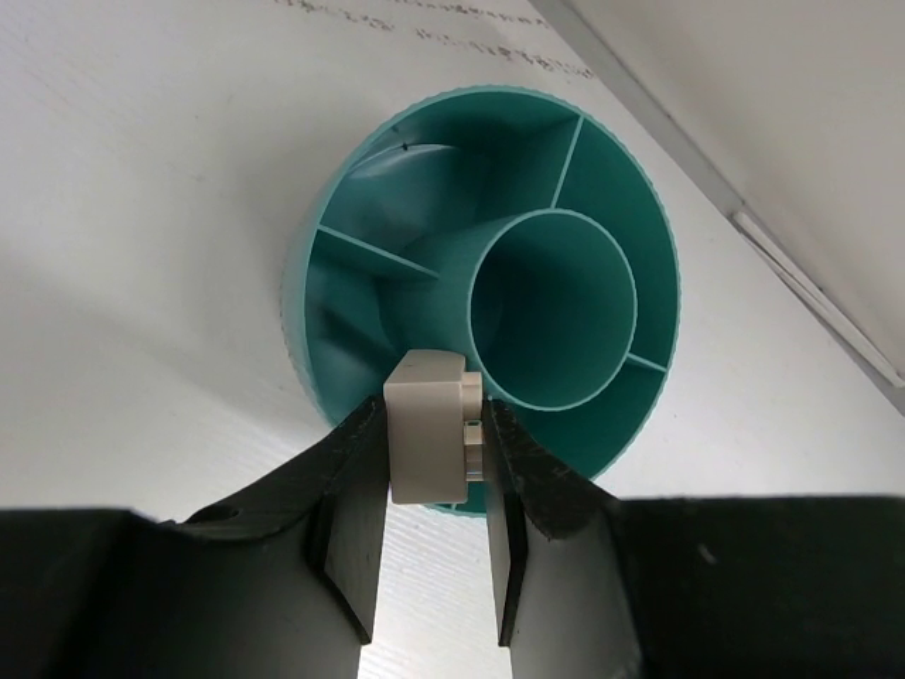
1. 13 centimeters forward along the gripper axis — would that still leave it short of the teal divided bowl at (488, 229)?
no
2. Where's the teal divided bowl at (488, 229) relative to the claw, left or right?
right
